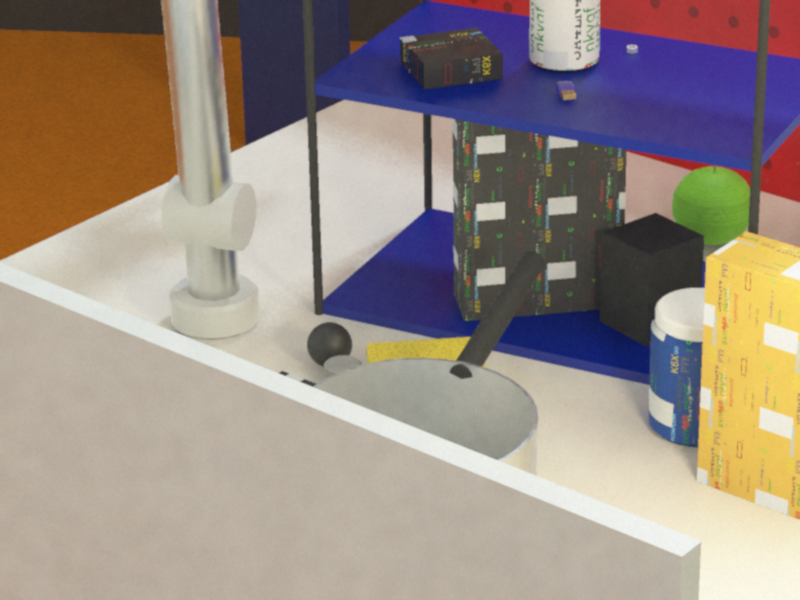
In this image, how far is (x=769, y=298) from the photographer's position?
2.011 meters

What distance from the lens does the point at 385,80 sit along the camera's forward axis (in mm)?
2324

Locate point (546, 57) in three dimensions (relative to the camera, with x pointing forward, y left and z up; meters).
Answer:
(2.326, -0.138, 0.228)

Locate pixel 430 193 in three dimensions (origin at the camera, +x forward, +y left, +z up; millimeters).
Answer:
(2609, -32, 112)

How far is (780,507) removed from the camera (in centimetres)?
208.6

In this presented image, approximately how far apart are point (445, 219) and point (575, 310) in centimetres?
24.8

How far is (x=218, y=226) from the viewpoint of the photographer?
91.84 inches

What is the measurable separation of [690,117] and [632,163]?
50.9 cm

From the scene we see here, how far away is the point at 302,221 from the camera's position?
8.599 feet

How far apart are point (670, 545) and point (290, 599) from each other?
13.23 inches

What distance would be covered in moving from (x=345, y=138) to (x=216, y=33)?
1.871ft

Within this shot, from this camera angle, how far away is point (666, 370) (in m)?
2.161

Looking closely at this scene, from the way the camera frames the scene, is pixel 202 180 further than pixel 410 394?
Yes

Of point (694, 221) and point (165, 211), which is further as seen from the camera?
point (694, 221)

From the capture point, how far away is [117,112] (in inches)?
201.00

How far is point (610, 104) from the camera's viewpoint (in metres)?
2.261

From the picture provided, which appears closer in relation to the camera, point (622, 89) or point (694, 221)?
point (622, 89)
